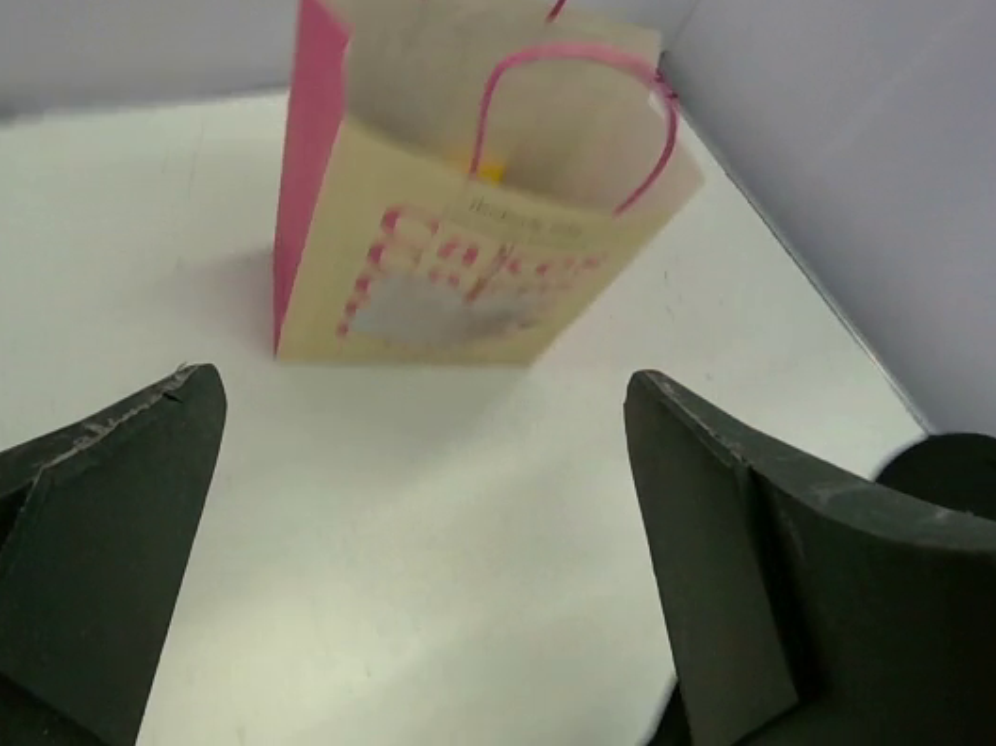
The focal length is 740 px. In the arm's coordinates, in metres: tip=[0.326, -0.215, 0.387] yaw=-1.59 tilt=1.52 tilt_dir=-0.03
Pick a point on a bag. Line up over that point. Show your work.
Bag: pixel (454, 219)
Spot straight below the gripper: (254, 681)
Error right in the image ≈ 0.053 m
Error up in the image ≈ 0.182 m
Image right, in the arm's axes = (cos(yaw), sin(yaw)) = (cos(-1.59), sin(-1.59)) = (-0.019, -1.000)
Image up, in the arm's axes = (-sin(yaw), cos(yaw)) = (1.000, -0.019)
Move = error right × image right + error up × image up = 0.053 × (-0.019, -1.000) + 0.182 × (1.000, -0.019) = (0.181, -0.056) m
Target = tip + move = (0.326, -0.215) + (0.181, -0.056) = (0.507, -0.271) m
Length of the move = √(0.181² + (-0.056)²) = 0.189 m
Already lined up (within 0.02 m)? 0.189 ≥ 0.02, so no
